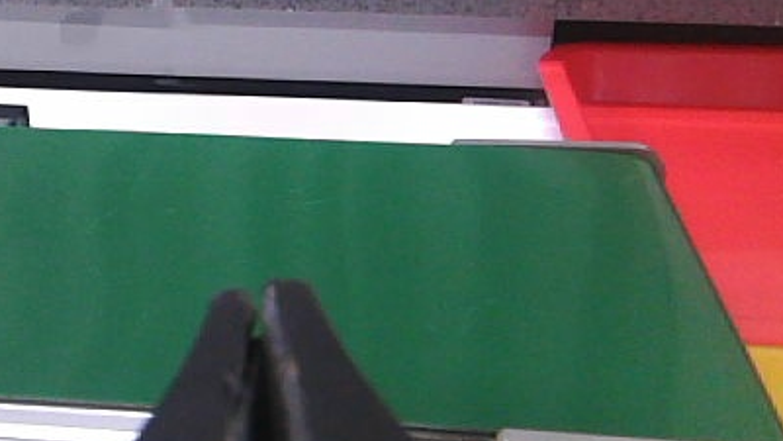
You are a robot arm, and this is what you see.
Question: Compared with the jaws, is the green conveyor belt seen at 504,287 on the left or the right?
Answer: Right.

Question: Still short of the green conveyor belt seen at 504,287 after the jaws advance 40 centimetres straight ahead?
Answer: No.

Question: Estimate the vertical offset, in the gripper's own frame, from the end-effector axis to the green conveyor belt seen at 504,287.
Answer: 9.0 centimetres down.

